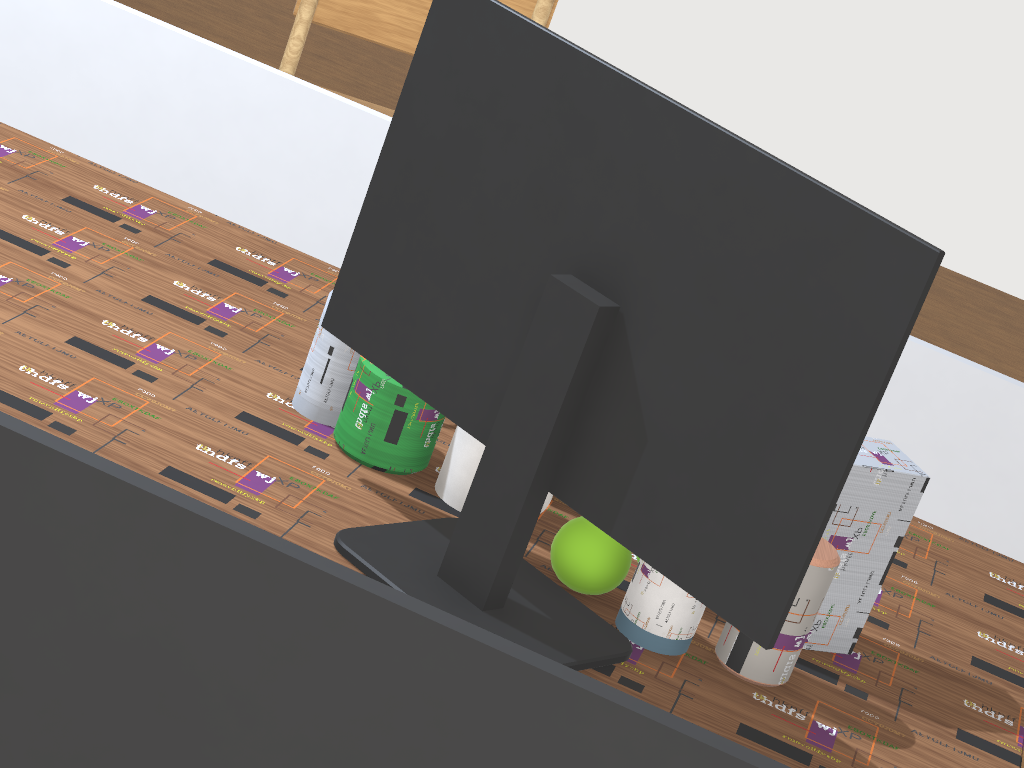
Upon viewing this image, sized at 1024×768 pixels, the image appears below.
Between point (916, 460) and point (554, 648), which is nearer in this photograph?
point (554, 648)

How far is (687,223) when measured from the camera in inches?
69.30

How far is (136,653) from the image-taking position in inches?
63.37

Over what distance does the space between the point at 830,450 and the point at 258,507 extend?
503 mm

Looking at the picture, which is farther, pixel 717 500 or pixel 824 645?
pixel 824 645

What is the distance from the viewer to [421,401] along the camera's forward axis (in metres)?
2.06

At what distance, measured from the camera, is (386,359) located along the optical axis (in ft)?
6.47

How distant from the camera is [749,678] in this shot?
194.3 cm

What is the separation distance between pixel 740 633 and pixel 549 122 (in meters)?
0.45

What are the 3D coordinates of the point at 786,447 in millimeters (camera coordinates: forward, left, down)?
(1707, -198, 46)

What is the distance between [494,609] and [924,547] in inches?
26.03

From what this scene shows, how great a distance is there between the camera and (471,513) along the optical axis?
1.88 meters

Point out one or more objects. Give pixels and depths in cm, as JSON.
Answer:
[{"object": "monitor", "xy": [613, 332], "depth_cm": 181.0}]

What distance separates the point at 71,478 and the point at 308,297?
34.08 inches

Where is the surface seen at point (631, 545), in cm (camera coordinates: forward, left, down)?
(180.5, -9.1, 12.3)

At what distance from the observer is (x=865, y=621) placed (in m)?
2.06

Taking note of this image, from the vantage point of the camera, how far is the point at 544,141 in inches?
72.86

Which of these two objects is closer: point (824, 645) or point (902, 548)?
point (824, 645)
